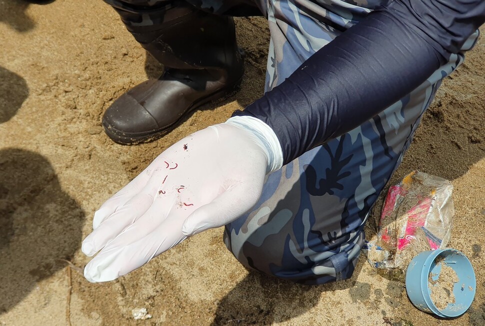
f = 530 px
Give your best guess for how wide the white latex glove is. No need to be exact. Answer: 8 cm
For a 6.2 cm opening, is the blue plastic container narrow enough? Answer yes or no. Answer: No
